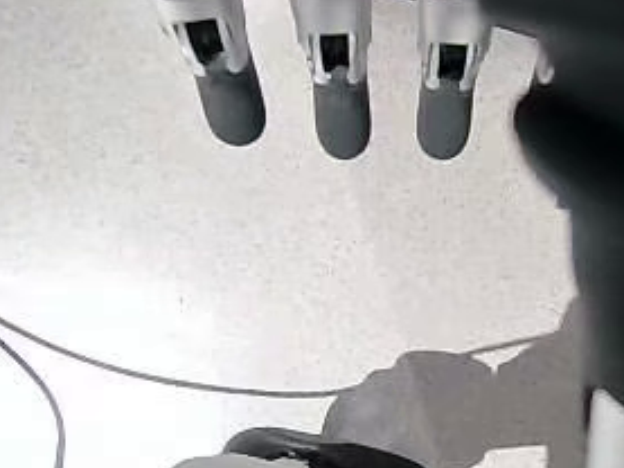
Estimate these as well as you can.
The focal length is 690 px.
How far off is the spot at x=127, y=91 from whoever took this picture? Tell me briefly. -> Somewhere near 70.3 centimeters.
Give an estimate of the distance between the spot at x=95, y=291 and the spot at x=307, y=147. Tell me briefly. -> They're about 24.4 centimeters apart.
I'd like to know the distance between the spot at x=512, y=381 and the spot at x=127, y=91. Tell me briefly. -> It comes to 46.2 centimeters.
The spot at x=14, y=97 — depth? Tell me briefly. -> Estimated at 70.3 centimeters.
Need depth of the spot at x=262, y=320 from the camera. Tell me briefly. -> Depth: 66.5 centimeters.
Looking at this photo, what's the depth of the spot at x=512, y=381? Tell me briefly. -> It's roughly 64.6 centimeters from the lens.
